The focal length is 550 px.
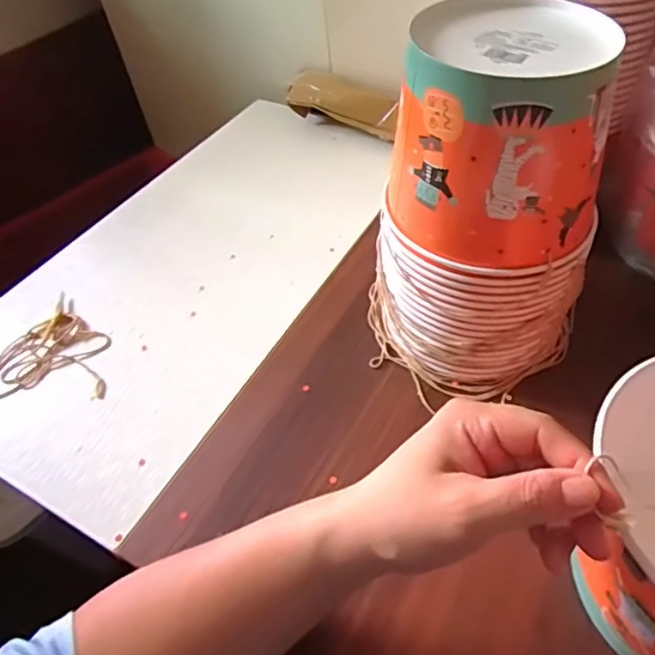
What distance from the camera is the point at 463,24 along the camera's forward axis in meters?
0.345

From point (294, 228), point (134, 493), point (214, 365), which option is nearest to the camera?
point (134, 493)

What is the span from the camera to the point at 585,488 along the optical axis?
8.99 inches

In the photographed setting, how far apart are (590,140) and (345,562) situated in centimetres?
27.2

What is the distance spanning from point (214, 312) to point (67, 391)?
0.140 m

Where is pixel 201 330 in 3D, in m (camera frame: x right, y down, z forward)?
(-0.117, 0.000, 0.525)

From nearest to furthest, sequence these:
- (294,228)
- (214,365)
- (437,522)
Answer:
(437,522) < (214,365) < (294,228)

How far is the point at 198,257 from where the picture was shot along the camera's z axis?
58.4cm

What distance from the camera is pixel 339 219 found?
637mm

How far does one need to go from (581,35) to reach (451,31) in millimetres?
82

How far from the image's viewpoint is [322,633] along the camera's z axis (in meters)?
0.361

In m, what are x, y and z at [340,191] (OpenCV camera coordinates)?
(0.017, -0.175, 0.686)

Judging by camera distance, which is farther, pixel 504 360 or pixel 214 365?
pixel 214 365

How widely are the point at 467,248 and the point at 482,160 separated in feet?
0.218

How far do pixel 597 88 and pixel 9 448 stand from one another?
48.8 cm

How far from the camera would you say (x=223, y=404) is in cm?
47.1

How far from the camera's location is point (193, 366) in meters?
0.499

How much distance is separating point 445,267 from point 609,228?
0.830 feet

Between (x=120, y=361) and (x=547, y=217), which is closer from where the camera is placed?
(x=547, y=217)

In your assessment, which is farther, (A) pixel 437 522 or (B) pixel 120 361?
(B) pixel 120 361

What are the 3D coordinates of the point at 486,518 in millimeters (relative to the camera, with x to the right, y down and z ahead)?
(66, 78, 231)

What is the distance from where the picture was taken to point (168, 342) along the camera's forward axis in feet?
1.698

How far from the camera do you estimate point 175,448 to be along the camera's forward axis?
449mm
